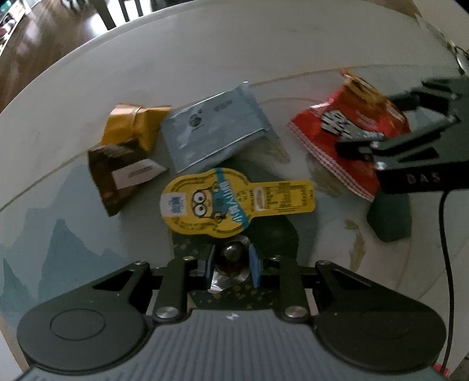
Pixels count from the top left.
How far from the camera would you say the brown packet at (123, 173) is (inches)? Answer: 5.5 in.
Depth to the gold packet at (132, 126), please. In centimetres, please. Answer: Looks like 15.3 cm.
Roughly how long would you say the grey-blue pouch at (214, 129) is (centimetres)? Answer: 8.0 cm, roughly.
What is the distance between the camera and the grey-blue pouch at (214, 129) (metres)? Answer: Around 0.160 m.
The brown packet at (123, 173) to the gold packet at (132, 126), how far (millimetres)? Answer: Roughly 41 mm in a straight line.
